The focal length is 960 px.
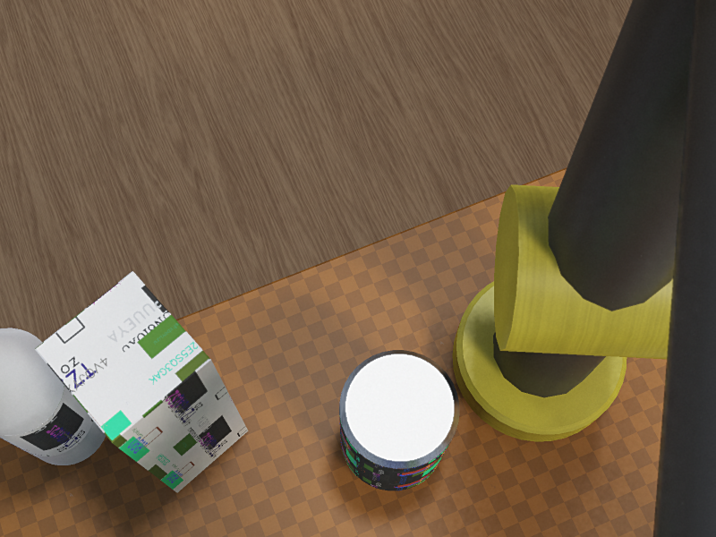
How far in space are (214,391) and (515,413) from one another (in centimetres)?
22.1

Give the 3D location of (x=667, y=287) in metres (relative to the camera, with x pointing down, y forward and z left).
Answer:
(0.010, 0.487, -0.157)

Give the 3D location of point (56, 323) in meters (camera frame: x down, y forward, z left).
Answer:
(0.086, 1.504, 0.472)

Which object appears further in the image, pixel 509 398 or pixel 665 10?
pixel 509 398

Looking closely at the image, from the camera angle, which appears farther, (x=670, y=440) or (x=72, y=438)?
(x=72, y=438)

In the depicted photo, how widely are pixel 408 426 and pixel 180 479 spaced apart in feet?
0.566

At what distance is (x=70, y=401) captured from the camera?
1.959 ft

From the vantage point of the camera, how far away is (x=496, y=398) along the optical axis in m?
0.664

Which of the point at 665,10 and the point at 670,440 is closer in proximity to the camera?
the point at 670,440

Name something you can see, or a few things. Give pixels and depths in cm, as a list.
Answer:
- box (145, 383): 49.8 cm
- can (396, 419): 58.3 cm

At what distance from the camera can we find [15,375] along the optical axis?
1.744 ft

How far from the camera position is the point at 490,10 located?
1.714 meters

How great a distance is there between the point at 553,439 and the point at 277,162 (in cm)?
100.8

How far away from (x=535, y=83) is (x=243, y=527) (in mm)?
1180

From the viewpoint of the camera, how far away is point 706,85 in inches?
10.28

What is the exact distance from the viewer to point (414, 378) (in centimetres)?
59.2

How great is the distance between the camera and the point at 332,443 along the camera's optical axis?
68.7 cm

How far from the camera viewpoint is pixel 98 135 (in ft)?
5.315
